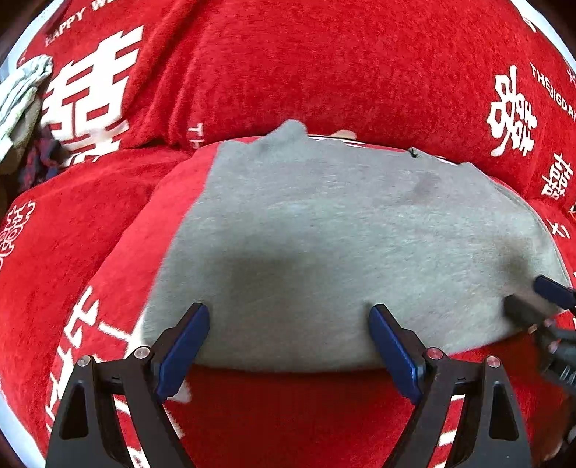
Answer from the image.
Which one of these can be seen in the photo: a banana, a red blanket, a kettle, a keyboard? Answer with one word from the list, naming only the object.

Blanket

What's the camera's distance to the surface at x=407, y=94?

approximately 252mm

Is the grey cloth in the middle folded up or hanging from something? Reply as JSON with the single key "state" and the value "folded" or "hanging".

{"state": "folded"}

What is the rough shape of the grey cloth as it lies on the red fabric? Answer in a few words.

Roughly a wide trapezoid with rounded corners

Depth check: which is nearer the camera, the grey knitted garment at x=353, y=243 or the surface at x=411, y=190?

the grey knitted garment at x=353, y=243

